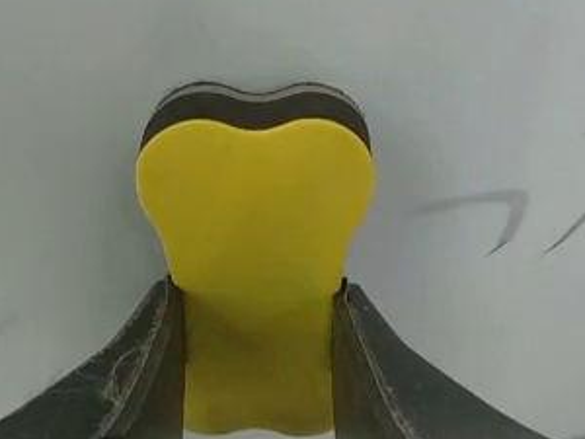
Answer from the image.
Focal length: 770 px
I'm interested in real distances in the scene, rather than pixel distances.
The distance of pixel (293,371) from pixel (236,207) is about 3.8 cm.
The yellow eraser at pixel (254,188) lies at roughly 12.1 cm from the camera.
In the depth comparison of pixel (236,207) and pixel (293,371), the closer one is pixel (236,207).
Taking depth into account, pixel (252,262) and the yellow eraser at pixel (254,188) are 1.4 cm apart.
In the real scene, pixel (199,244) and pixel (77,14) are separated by 4.8 cm, point to point.
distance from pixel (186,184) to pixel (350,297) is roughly 3.6 cm
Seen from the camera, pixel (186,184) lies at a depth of 12.0 cm.
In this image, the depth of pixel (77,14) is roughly 13.5 cm.
